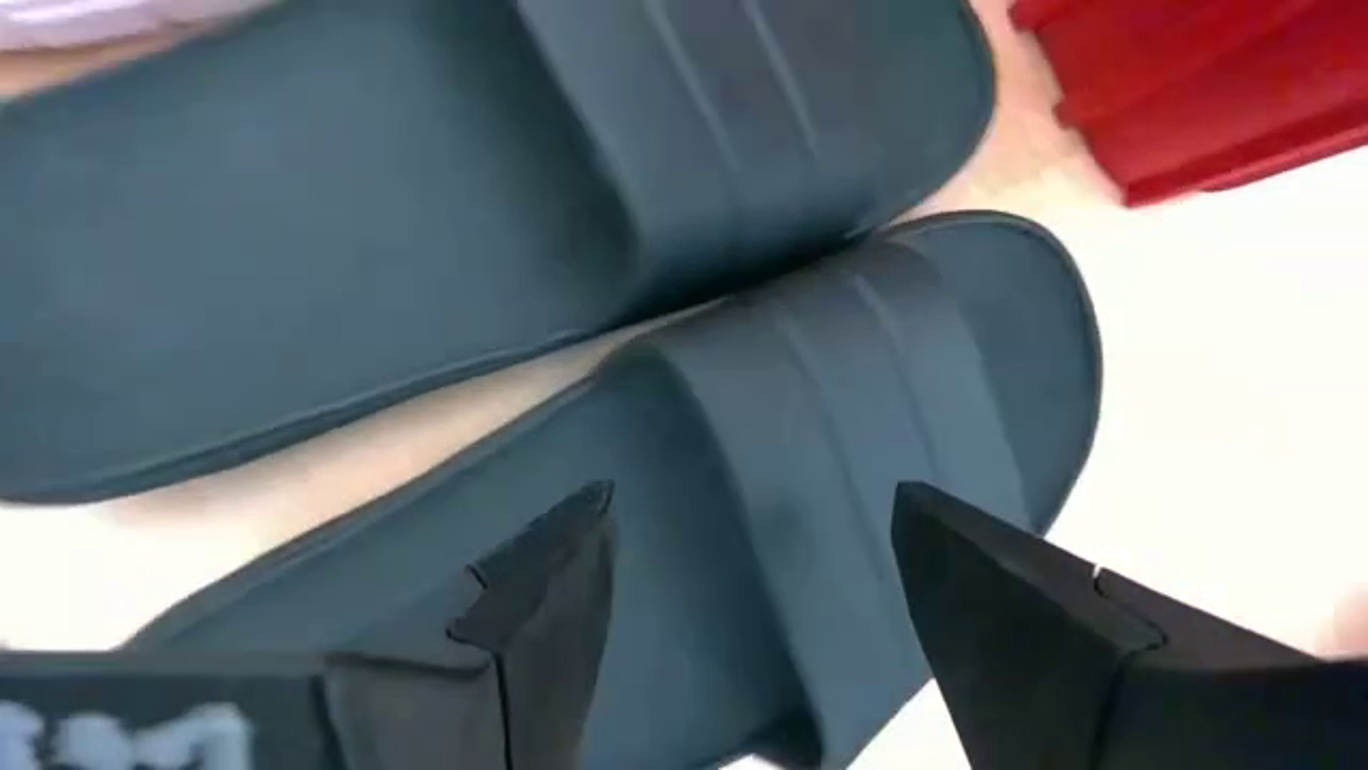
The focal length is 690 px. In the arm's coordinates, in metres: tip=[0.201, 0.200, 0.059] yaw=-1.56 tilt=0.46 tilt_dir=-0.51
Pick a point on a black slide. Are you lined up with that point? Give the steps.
Black slide: pixel (781, 471)
Where the gripper would land: (725, 494)
Offset right in the image ≈ 0.011 m
Offset up in the image ≈ 0.004 m
Image right, in the arm's axes = (cos(yaw), sin(yaw)) = (cos(-1.56), sin(-1.56)) = (0.011, -1.000)
Image up, in the arm's axes = (-sin(yaw), cos(yaw)) = (1.000, 0.011)
Move = offset right * image right + offset up * image up = 0.011 * (0.011, -1.000) + 0.004 * (1.000, 0.011) = (0.004, -0.011) m
Goal = tip + move = (0.201, 0.200) + (0.004, -0.011) = (0.205, 0.189) m
Distance to move = sqrt(0.004^2 + (-0.011)^2) = 0.012 m
Lined up (within 0.02 m)? 0.012 < 0.02, so yes
